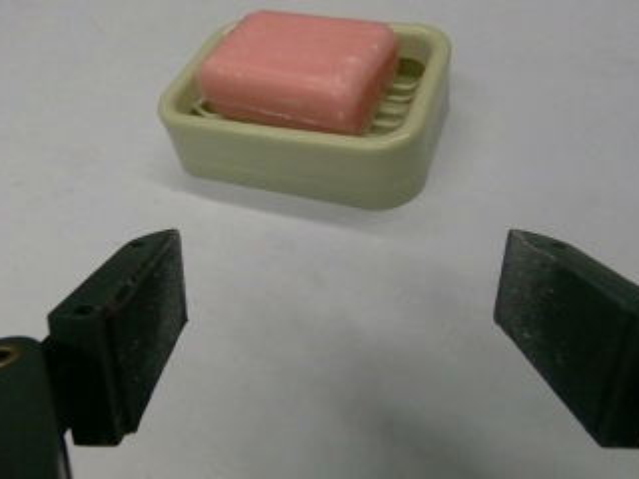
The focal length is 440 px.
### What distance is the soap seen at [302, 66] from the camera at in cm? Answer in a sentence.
That's 17.4 centimetres.

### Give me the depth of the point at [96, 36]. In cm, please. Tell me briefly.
About 31.2 centimetres from the camera.

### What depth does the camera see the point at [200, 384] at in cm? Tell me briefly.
15.3 centimetres, roughly.

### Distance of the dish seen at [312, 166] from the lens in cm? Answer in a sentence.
Its depth is about 17.6 centimetres.

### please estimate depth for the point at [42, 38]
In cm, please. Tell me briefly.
Depth: 32.3 centimetres.

